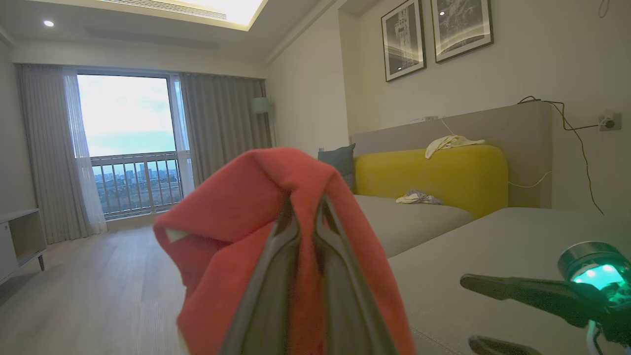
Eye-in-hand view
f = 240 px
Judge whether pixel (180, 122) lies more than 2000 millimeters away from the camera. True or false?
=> true
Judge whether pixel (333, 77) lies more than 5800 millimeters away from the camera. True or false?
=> false
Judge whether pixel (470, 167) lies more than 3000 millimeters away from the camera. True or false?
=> false
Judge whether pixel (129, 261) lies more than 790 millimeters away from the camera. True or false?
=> true
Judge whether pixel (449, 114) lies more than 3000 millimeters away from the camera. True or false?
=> false
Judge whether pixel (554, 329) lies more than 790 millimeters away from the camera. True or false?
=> false
